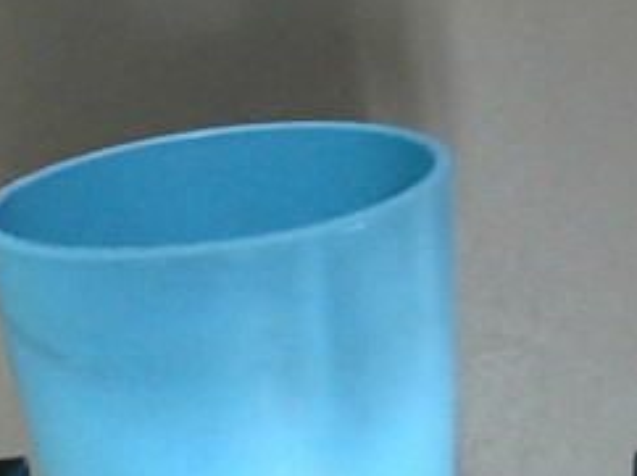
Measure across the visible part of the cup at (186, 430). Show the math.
Physical size ≈ 7.1 cm
Endpoints: (29, 433), (450, 425)
Size in pixels = √((450 - 29)² + (433 - 425)²) = 421 px
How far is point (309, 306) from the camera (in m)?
0.143
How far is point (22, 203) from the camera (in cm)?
17.7
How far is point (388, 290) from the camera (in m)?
0.156
